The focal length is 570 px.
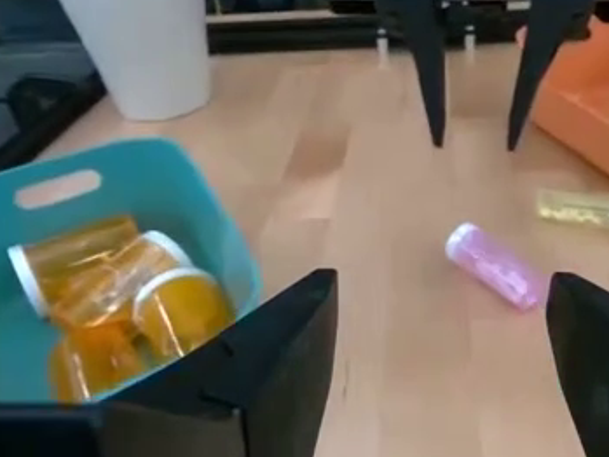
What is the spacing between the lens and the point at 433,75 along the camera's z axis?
298 mm

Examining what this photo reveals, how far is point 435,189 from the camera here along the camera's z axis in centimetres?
44.3

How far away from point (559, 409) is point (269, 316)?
23.9 centimetres

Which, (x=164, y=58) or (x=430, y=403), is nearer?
(x=430, y=403)

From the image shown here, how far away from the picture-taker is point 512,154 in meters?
0.469

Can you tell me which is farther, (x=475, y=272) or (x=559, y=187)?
(x=559, y=187)

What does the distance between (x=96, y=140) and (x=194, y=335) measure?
349mm

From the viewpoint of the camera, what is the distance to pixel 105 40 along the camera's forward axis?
556 millimetres

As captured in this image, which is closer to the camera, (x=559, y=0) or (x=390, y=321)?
(x=559, y=0)

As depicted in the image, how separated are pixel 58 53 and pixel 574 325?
11.869 feet

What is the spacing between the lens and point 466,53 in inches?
26.72

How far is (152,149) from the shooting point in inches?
15.21

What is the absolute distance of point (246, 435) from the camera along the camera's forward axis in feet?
0.213

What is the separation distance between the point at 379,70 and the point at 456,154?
0.221 meters

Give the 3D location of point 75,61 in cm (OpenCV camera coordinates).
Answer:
(-118.6, -88.3, 315.1)

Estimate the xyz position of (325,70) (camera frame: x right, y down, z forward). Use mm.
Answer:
(27, -191, 681)

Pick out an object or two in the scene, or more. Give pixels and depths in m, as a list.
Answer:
- yellow bottle (590,210): 0.371 m

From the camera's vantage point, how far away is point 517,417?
0.271 m
